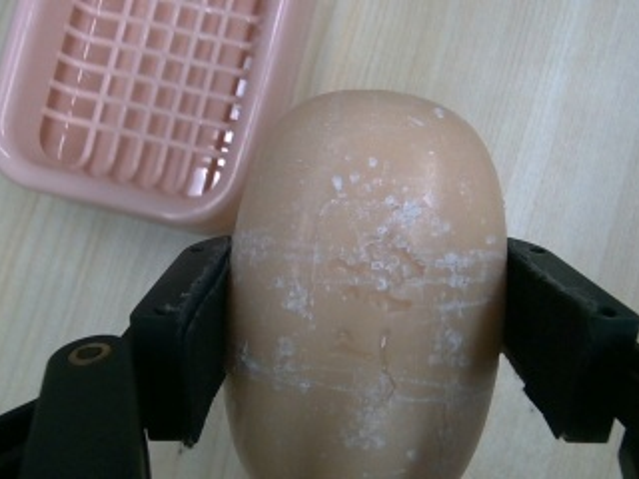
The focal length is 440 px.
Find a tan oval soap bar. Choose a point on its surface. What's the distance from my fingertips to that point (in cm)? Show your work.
Where the fingertips would meet: at (360, 268), depth ≈ 11.4 cm
Tan oval soap bar: at (368, 244), depth ≈ 7.4 cm
Ahead = object depth - fingertip depth = 7.4 - 11.4 = -4.0 cm
Right of the fingertips ≈ -0.2 cm
Down from the fingertips ≈ -0.7 cm
Straight-line distance = sqrt(ahead^2 + right^2 + down^2) = sqrt((-4.0)^2 + (-0.2)^2 + (-0.7)^2) = 4.1 cm
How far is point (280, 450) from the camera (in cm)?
7.9
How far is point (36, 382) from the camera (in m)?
0.162
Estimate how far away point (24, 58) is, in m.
0.135
